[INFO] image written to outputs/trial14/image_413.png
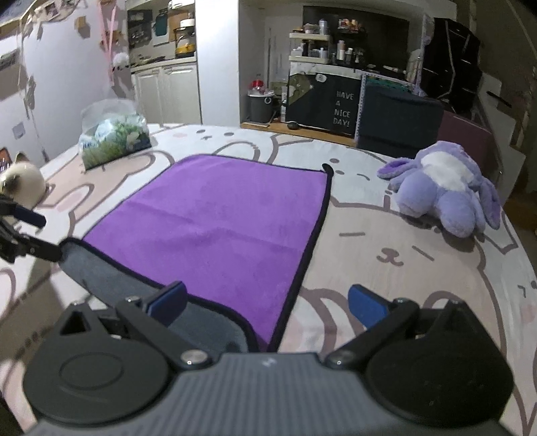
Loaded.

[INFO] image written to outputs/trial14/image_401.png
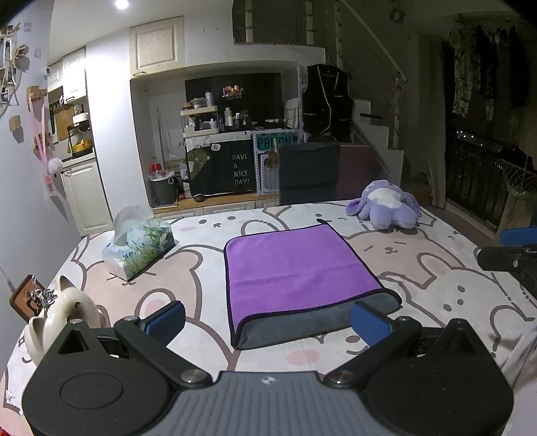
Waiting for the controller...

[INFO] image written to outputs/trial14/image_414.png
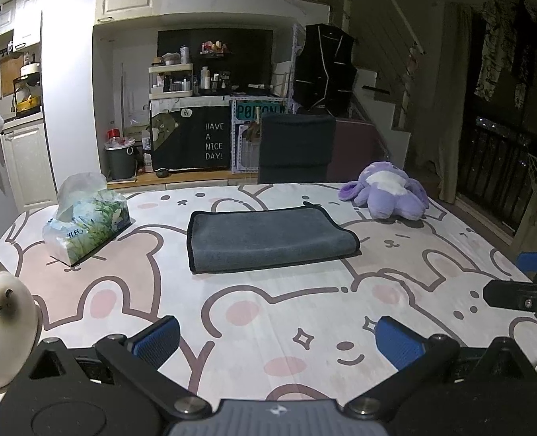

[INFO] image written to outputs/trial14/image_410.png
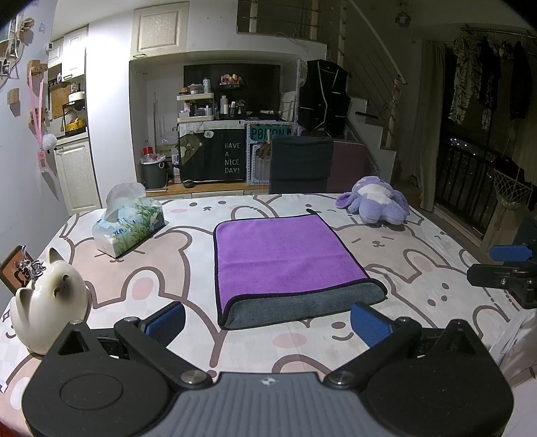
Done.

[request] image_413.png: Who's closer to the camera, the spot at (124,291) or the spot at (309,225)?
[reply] spot at (124,291)
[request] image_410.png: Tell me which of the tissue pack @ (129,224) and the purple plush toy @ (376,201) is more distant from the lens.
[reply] purple plush toy
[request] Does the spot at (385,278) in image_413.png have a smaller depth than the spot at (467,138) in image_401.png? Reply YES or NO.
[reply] YES
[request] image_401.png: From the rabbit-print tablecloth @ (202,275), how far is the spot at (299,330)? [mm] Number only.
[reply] 252
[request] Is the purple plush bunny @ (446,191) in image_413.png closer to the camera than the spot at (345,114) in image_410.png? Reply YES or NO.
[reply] YES
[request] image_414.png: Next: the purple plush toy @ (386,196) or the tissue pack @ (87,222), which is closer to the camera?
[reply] tissue pack
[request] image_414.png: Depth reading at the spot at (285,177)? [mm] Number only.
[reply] 1481
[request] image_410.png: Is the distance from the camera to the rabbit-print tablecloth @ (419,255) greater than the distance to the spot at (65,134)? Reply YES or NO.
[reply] NO
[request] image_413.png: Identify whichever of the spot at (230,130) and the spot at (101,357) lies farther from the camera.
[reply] spot at (230,130)
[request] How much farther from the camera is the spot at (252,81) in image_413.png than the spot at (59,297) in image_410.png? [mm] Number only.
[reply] 1811
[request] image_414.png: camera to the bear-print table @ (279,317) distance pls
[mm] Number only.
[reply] 393
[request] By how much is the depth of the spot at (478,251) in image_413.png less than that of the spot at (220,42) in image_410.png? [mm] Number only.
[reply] 1227
